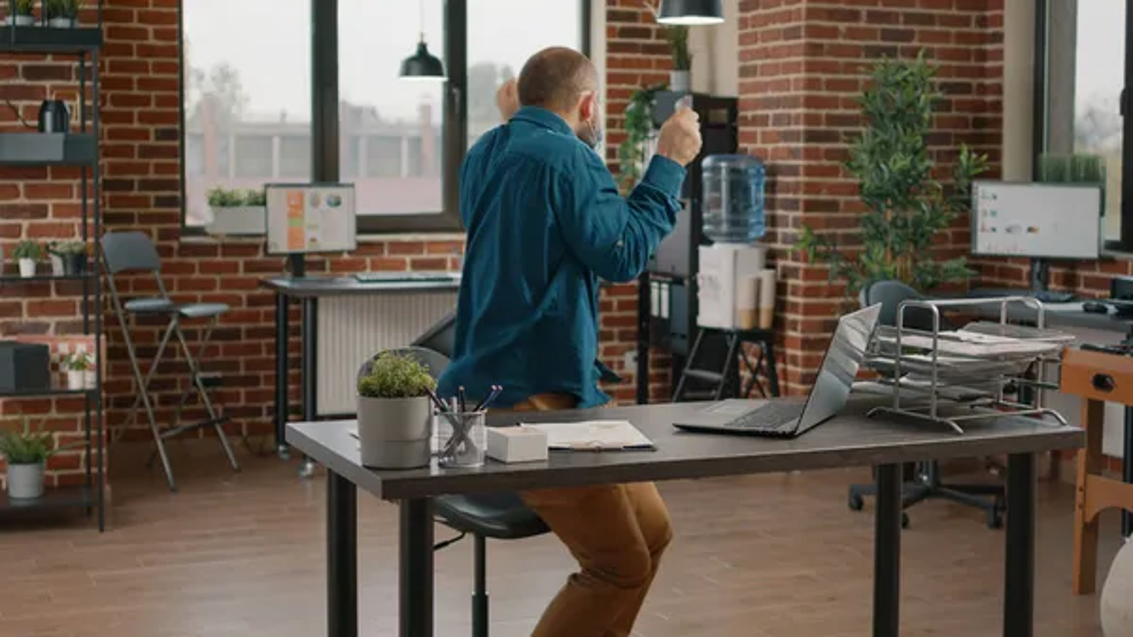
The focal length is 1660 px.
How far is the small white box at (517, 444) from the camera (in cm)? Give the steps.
Edges: (486, 445), (548, 443)
True size ≈ 10.9 cm
Size in pixels = √((548 - 486)² + (445 - 443)²) = 62 px
Distance from the camera = focal length · true size / size in pixels = 1660 · 10.9 / 62 = 291.8 cm
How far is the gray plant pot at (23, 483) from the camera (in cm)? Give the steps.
Edges: (6, 481), (44, 481)
True size ≈ 14.2 cm
Size in pixels = 44 - 6 = 38 px
Distance from the camera = focal length · true size / size in pixels = 1660 · 14.2 / 38 = 620.3 cm
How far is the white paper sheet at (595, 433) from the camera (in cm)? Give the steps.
Edges: (522, 424), (653, 446)
True size ≈ 25.1 cm
Size in pixels = √((653 - 522)² + (446 - 424)²) = 133 px
Distance from the camera = focal length · true size / size in pixels = 1660 · 25.1 / 133 = 313.3 cm
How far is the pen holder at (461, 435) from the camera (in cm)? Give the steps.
Edges: (457, 411), (457, 468)
True size ≈ 9.8 cm
Size in pixels = 468 - 411 = 57 px
Distance from the camera = focal length · true size / size in pixels = 1660 · 9.8 / 57 = 285.4 cm
